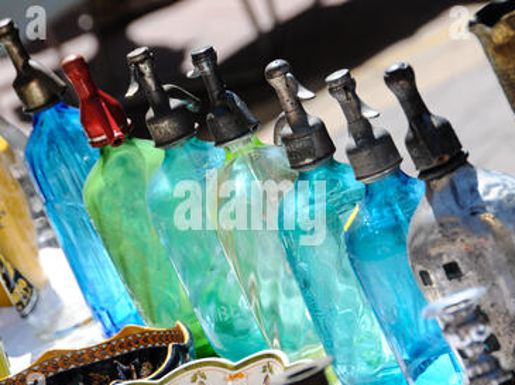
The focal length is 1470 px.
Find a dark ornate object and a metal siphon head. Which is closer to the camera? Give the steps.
Dark ornate object: pixel (479, 356), depth ≈ 94.9 cm
Metal siphon head: pixel (423, 127), depth ≈ 105.4 cm
Comparison: 94.9 < 105.4
Answer: dark ornate object
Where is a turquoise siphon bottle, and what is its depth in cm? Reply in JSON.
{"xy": [330, 260], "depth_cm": 122.4}
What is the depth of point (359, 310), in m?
1.231
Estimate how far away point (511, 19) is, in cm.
104.3
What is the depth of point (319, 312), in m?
1.238
